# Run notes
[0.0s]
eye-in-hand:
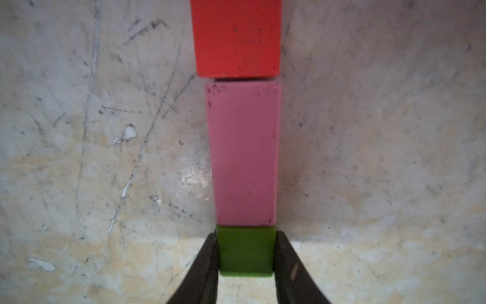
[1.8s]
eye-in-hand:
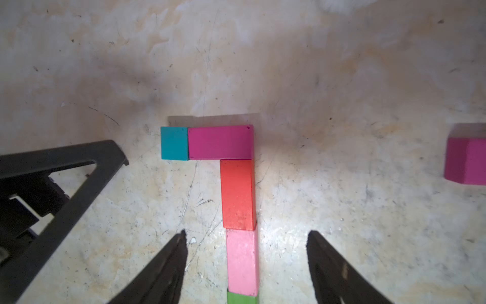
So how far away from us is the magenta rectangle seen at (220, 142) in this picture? 16.0 centimetres
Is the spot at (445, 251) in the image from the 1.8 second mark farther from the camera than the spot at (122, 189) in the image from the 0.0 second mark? yes
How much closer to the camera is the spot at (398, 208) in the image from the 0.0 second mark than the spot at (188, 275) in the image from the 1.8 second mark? 10.0 centimetres
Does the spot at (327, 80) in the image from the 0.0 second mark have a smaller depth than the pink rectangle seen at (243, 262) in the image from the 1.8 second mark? yes
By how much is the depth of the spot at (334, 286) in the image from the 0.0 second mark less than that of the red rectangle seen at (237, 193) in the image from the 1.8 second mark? 4.8 centimetres
